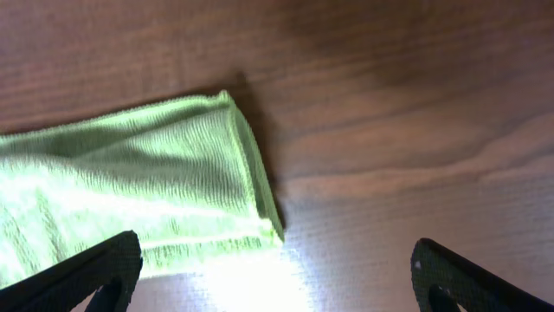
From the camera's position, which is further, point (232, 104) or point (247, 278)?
point (247, 278)

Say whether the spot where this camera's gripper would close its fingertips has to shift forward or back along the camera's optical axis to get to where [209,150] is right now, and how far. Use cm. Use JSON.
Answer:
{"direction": "forward", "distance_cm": 6.1}

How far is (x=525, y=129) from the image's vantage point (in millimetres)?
160

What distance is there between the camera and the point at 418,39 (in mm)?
157

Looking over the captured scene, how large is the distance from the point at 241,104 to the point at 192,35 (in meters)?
0.050

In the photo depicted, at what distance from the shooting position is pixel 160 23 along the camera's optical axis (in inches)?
6.62

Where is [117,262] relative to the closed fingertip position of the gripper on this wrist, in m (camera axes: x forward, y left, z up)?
(-0.013, 0.046, 0.003)

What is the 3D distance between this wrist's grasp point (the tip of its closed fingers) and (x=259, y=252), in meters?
0.091

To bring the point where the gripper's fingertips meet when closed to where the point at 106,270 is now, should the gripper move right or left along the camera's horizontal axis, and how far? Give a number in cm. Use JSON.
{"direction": "left", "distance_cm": 4.6}

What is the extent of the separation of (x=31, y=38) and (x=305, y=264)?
0.229 m

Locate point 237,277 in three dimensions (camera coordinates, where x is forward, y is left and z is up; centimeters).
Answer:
(19.3, 2.5, -8.5)

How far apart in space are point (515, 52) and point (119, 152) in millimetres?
232

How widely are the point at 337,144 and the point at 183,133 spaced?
0.090m

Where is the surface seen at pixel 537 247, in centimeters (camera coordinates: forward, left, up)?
(17.2, -16.2, -5.7)

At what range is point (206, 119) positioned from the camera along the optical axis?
0.503 feet

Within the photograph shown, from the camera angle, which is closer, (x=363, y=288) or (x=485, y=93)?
(x=485, y=93)

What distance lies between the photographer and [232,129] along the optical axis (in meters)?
0.149

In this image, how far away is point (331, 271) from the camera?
0.613 ft

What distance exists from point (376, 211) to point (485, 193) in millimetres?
65

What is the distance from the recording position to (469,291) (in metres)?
0.068

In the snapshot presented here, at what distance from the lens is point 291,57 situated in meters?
0.165

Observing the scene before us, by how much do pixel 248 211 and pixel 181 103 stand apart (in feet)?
0.261

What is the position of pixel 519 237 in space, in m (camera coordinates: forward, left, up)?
(0.172, -0.151, -0.051)

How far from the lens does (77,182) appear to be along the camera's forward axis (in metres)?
0.158
